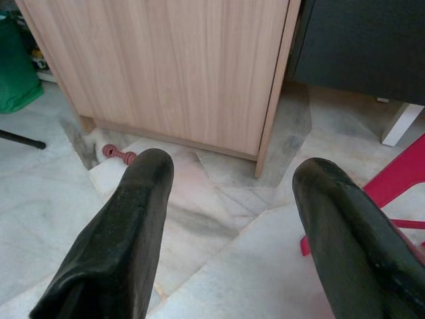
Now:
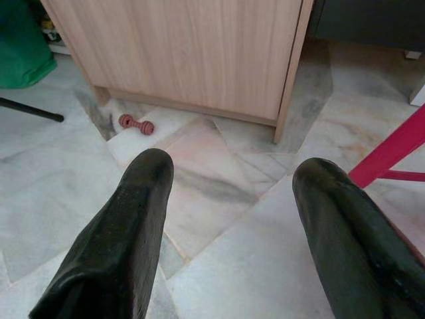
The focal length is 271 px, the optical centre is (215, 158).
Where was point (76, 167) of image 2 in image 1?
[54, 196]
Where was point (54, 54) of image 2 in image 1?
[42, 82]
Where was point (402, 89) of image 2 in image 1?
[374, 129]
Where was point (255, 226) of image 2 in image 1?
[235, 262]
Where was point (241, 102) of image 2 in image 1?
[223, 137]
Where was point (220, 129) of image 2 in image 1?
[202, 162]
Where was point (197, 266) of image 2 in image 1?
[174, 304]
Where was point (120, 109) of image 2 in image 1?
[104, 139]
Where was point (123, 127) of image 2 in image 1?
[106, 157]
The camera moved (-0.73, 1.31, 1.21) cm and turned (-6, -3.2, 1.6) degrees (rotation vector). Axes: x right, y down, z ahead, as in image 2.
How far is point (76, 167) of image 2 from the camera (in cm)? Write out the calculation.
Match in image 1: (54, 196)
Lens distortion: small
With the camera's turn undone = (54, 196) rotated by (6, 3.2, -1.6) degrees = (76, 171)
Parallax in y = 171 − 167 = 4 px, too small to triangulate
Depth by eye ≈ 74.7 cm
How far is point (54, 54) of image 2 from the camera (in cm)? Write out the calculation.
Match in image 1: (42, 82)
Lens distortion: small
With the camera's turn undone = (42, 82) rotated by (6, 3.2, -1.6) degrees = (55, 58)
Parallax in y = 58 − 54 = 4 px, too small to triangulate
Depth by eye ≈ 104.4 cm
